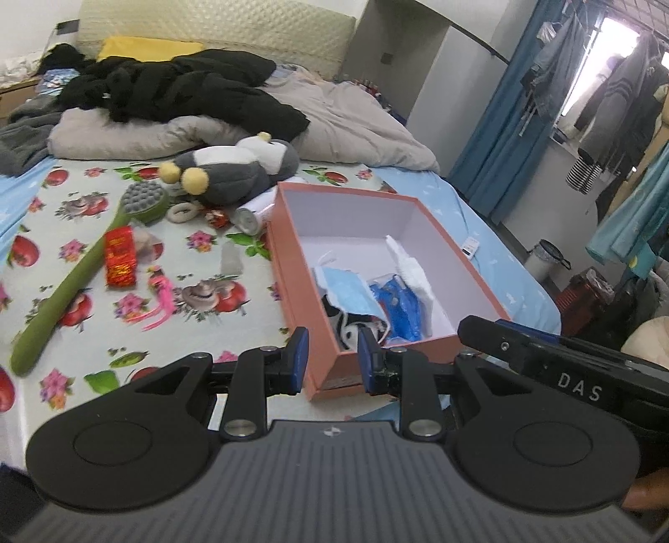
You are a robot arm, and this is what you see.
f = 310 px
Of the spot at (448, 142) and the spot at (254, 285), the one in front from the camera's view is the spot at (254, 285).
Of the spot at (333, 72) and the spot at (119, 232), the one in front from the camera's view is the spot at (119, 232).
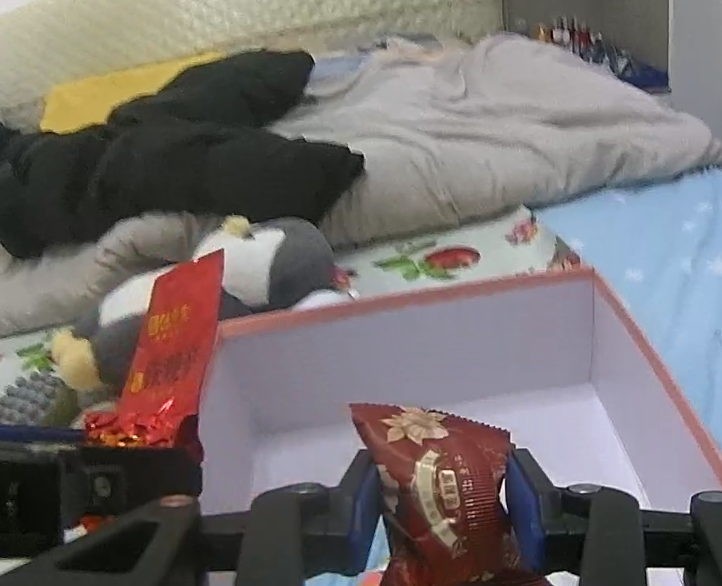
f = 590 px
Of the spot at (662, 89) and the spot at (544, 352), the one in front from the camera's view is the spot at (544, 352).
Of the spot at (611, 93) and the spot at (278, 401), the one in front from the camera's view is the spot at (278, 401).
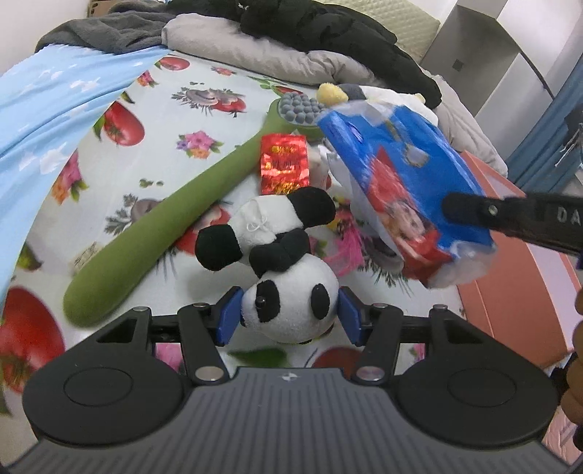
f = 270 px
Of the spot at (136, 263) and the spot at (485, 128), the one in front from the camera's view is the spot at (136, 263).
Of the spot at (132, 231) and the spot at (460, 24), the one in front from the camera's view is the spot at (132, 231).
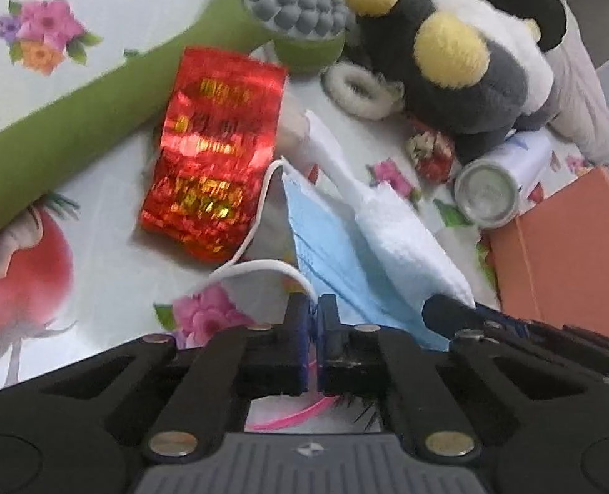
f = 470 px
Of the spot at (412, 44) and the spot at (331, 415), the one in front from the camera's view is the spot at (331, 415).
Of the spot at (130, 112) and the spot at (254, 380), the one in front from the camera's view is the spot at (254, 380).
